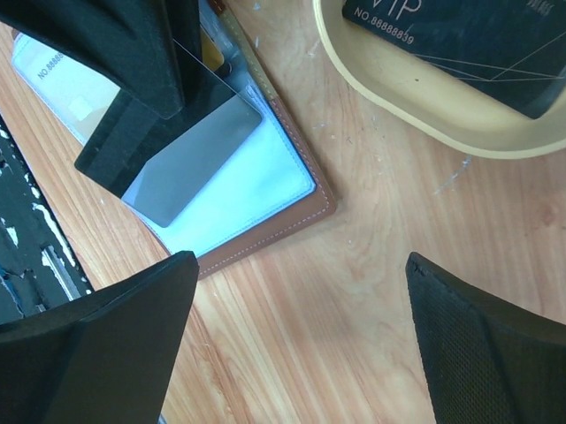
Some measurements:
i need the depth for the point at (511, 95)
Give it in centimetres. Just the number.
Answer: 13.5
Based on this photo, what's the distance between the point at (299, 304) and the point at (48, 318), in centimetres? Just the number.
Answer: 14.0
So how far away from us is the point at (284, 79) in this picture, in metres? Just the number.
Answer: 0.171
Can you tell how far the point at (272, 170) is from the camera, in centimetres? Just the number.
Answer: 17.4
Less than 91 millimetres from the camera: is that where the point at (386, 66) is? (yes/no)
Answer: no
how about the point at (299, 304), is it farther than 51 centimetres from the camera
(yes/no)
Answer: no
